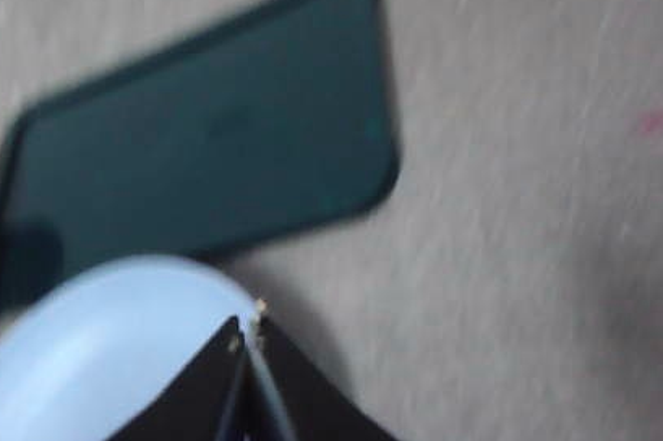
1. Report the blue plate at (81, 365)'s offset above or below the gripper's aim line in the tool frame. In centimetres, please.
It's 12.8 centimetres down.
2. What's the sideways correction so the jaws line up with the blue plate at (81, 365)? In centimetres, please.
About 7.9 centimetres left.
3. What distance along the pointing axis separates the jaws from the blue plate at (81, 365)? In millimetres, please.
Looks like 188 millimetres.
